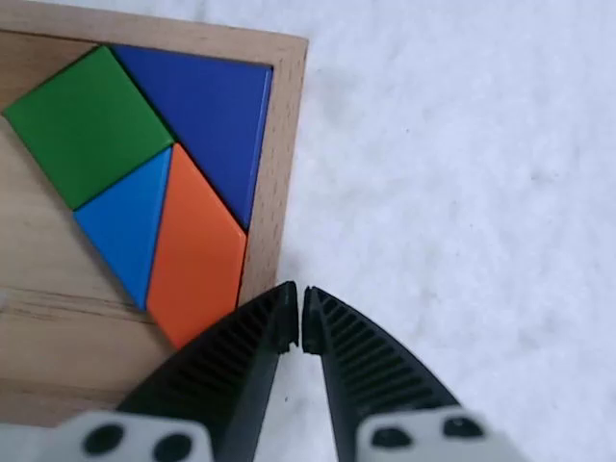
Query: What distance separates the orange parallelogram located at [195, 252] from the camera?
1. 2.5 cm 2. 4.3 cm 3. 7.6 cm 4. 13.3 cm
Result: 4. 13.3 cm
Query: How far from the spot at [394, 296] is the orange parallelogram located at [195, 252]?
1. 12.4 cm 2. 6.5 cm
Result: 2. 6.5 cm
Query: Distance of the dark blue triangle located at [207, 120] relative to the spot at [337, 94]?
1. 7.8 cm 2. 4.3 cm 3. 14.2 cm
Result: 2. 4.3 cm
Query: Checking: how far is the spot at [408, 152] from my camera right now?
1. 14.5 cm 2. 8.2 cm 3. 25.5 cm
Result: 1. 14.5 cm
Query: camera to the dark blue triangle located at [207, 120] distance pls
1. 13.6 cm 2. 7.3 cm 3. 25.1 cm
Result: 1. 13.6 cm
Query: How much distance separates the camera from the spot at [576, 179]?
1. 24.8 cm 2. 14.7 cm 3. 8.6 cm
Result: 2. 14.7 cm
